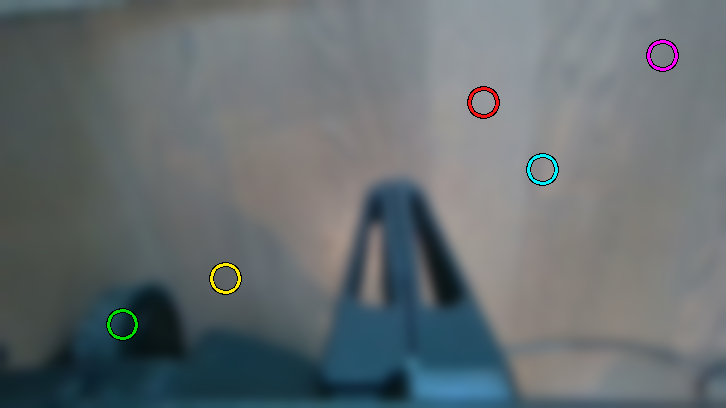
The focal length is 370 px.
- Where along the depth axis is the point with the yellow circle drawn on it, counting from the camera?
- 20.6 inches
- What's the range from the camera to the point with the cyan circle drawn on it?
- 17.8 inches
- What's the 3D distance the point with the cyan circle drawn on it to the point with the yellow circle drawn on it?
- 17.8 inches
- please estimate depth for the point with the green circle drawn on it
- 16.8 inches
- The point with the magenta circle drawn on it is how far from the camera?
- 15.8 inches
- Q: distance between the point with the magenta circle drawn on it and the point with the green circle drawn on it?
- 27.1 inches
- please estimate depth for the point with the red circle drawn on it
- 16.5 inches
